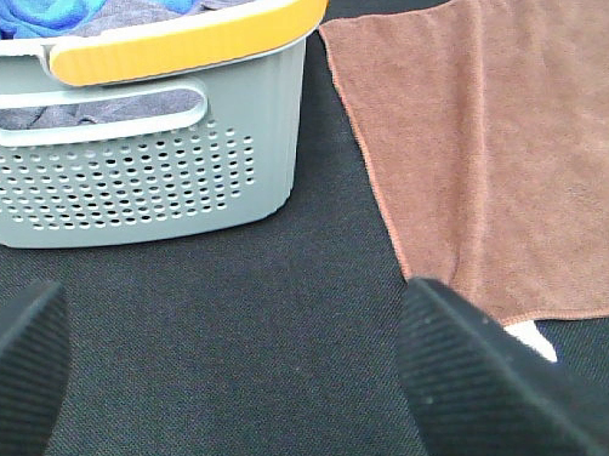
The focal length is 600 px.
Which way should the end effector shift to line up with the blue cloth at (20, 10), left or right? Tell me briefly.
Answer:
Left for the blue cloth at (20, 10).
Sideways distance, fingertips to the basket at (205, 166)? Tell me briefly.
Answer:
I'd say 0.013 m left.
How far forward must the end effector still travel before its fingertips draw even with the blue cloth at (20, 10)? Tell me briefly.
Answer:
0.398 m or so.
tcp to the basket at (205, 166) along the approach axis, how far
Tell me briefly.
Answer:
That'd be 0.240 m.
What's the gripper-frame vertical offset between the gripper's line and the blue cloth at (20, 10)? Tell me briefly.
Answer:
0.017 m up.
